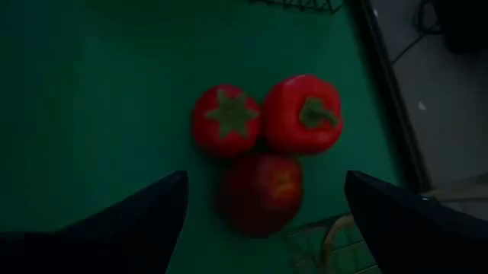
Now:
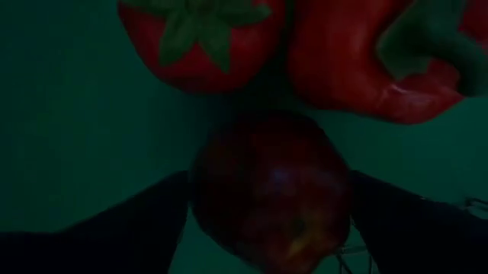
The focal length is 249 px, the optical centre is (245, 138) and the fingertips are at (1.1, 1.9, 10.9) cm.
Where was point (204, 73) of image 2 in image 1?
[236, 141]
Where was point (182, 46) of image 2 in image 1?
[227, 131]
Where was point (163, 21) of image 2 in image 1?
[217, 123]
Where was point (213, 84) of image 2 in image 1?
[240, 147]
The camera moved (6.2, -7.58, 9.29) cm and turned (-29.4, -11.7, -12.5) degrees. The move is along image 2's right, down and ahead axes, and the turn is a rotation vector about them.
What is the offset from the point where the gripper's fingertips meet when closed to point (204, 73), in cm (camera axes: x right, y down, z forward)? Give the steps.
Same point in image 1: (236, 141)
Lens distortion: small
Corrected for the turn = (236, 141) rotated by (29.4, 11.7, 12.5) degrees = (306, 5)
Shift in x = 306 - 204 = 102 px
Pixels from centre = 306 - 245 = 61 px
Depth = (focal length * move right - pixels from centre * move ahead) / shift = (249 * 6.2 - 61 * 9.29) / 102 = (1543.8 - 566.69) / 102 = 977.11 / 102 = 9.6 cm
Right of the camera = (x - centre x) * depth / focal length = (204 - 245) * 9.6 / 249 = -1.6 cm
Down from the camera = (y - centre y) * depth / focal length = (73 - 138) * 9.6 / 249 = -2.5 cm
Offset = (right, down, depth) - fingertips = (-1.6, -2.5, 9.6) - (1.1, 1.9, 10.9) = (-2.7, -4.4, -1.3) cm
Would the fingertips close on that exact spot? no
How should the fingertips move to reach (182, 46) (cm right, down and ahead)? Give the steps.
Same point in image 1: (227, 131)
Lens distortion: small
Corrected for the turn = (227, 131) rotated by (29.4, 11.7, 12.5) degrees = (298, -10)
Shift in x = 298 - 182 = 116 px
Pixels from centre = 298 - 245 = 53 px
Depth = (focal length * move right - pixels from centre * move ahead) / shift = (249 * 6.2 - 53 * 9.29) / 116 = (1543.8 - 492.37) / 116 = 1051.43 / 116 = 9.1 cm
Right of the camera = (x - centre x) * depth / focal length = (182 - 245) * 9.1 / 249 = -2.3 cm
Down from the camera = (y - centre y) * depth / focal length = (46 - 138) * 9.1 / 249 = -3.4 cm
Offset = (right, down, depth) - fingertips = (-2.3, -3.4, 9.1) - (1.1, 1.9, 10.9) = (-3.4, -5.3, -1.8) cm
Would the fingertips close on that exact spot? no
